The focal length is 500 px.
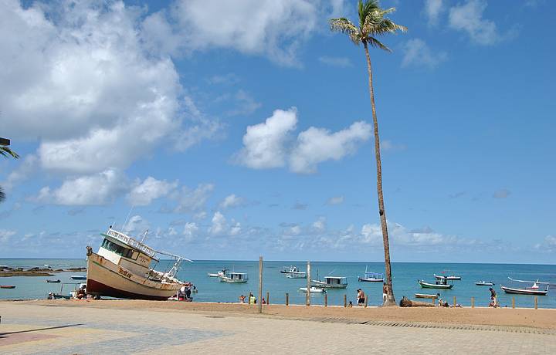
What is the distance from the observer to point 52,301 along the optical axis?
104 ft

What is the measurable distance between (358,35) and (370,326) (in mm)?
18348

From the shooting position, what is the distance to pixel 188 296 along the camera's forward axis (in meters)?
45.9

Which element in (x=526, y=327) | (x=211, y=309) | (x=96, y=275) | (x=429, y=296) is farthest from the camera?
(x=429, y=296)

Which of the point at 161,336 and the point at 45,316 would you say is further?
the point at 45,316

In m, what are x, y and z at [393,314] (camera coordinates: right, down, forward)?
(5.37, 6.38, 23.48)

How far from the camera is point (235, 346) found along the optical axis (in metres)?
13.5

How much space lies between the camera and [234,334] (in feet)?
52.4

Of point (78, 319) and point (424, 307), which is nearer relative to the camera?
point (78, 319)

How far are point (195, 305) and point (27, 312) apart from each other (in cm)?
912

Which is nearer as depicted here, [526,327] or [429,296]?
[526,327]

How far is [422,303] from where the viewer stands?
33.1m

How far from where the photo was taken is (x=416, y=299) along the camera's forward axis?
78.8 metres

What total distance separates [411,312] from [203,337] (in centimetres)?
1283

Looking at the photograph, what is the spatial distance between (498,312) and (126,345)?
66.0ft

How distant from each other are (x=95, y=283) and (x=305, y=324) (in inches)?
970

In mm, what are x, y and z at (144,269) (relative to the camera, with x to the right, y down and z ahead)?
(-11018, 7633, 41750)

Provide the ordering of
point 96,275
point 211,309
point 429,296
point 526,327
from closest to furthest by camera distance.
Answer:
point 526,327
point 211,309
point 96,275
point 429,296

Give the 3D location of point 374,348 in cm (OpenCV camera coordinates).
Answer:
(253, 450, 1327)

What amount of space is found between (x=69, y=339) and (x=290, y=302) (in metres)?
56.1

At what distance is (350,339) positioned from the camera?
1491cm

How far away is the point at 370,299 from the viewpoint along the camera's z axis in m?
75.6

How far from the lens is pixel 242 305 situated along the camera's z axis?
28859 mm
